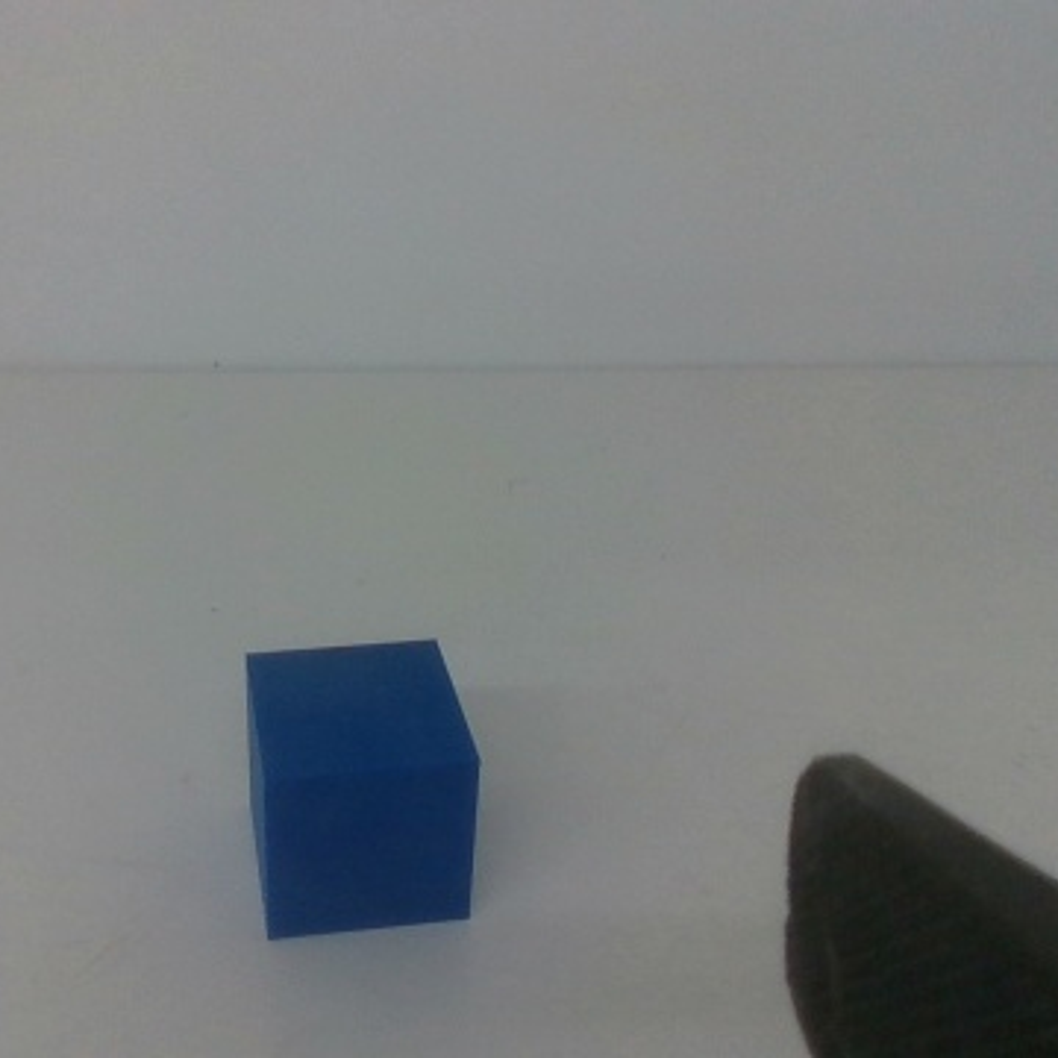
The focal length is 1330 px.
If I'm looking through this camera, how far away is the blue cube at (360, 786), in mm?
approximately 307 millimetres
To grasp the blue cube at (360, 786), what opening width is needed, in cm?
approximately 5 centimetres
